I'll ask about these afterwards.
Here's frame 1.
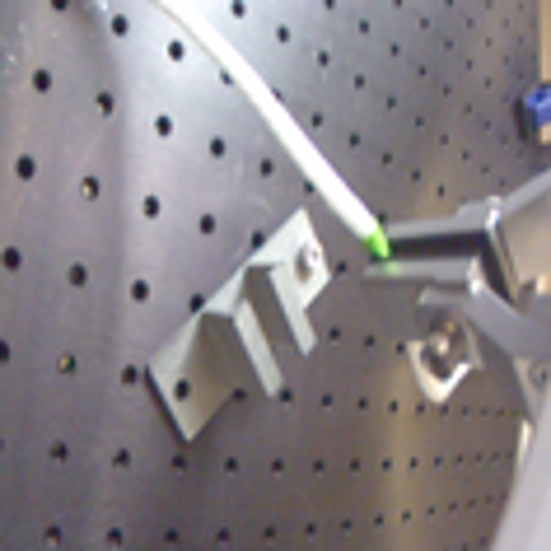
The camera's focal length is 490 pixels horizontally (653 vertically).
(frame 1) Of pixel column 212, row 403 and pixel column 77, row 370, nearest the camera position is pixel column 77, row 370.
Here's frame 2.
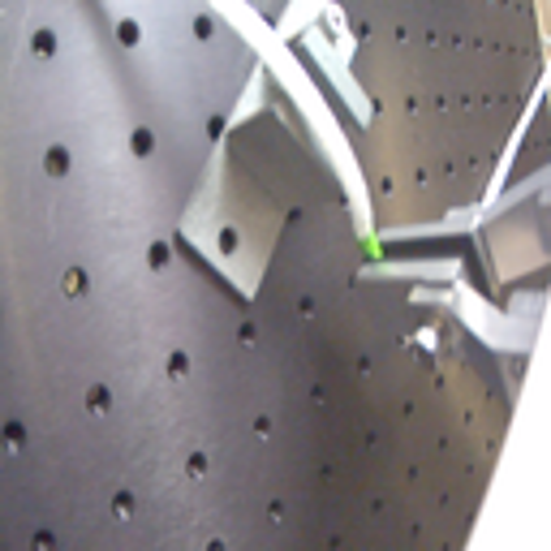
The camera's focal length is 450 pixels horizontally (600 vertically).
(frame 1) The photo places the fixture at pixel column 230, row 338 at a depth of 186 millimetres.
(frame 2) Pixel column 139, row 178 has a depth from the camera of 124 millimetres.
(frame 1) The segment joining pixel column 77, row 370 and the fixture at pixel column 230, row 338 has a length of 59 millimetres.
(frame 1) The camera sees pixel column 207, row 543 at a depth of 204 millimetres.
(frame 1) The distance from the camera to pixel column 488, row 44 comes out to 328 millimetres.
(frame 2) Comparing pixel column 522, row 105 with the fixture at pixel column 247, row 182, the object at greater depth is pixel column 522, row 105.
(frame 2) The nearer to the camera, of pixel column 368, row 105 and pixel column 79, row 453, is pixel column 79, row 453.
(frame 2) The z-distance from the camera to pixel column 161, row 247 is 139 millimetres.
